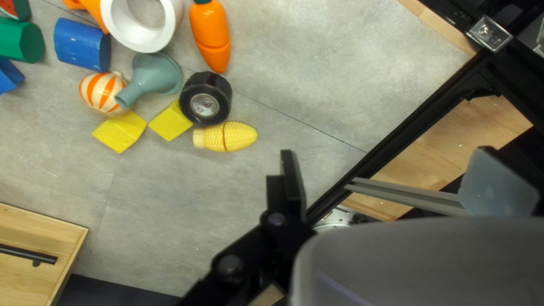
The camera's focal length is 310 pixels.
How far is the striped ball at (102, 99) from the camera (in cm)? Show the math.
Real span ≈ 4.2 cm
Edges: (101, 73), (104, 114)
Apparent span = √((104 - 101)² + (114 - 73)²) = 41 px
Depth = focal length · real span / apparent span = 310 · 4.2 / 41 = 31.8 cm
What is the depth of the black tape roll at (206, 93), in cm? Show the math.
Real span ≈ 5.4 cm
Edges: (181, 90), (230, 106)
Apparent span = √((230 - 181)² + (106 - 90)²) = 52 px
Depth = focal length · real span / apparent span = 310 · 5.4 / 52 = 32.2 cm
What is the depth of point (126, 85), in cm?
33.3
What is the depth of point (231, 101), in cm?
36.5
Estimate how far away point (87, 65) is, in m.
0.303
